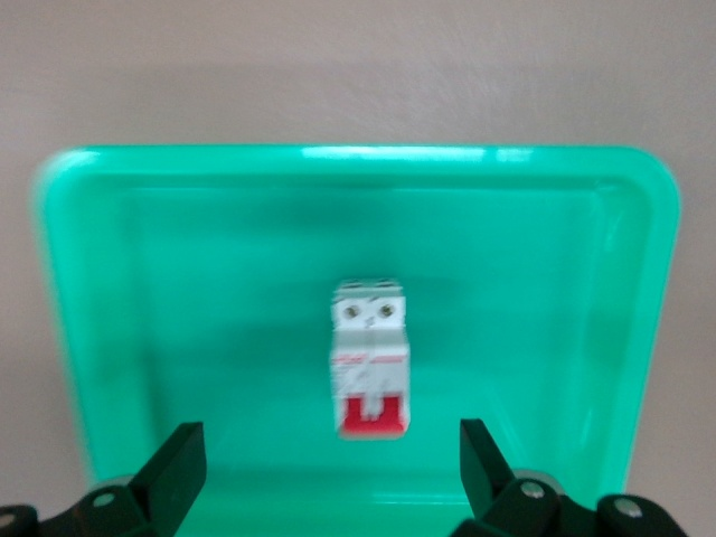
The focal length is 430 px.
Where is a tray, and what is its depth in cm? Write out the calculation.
Location: (537, 281)
Endpoints: (62, 341), (653, 341)
Span in the image = 653 - 62 = 591 px
Actual span ≈ 33.7 cm
Depth = focal length · actual span / span in the image = 430 · 33.7 / 591 = 24.5 cm
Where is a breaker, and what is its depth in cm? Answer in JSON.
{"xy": [370, 360], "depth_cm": 21.1}
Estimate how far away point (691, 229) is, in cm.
25.5
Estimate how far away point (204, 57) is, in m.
0.232
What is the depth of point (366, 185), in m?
0.246
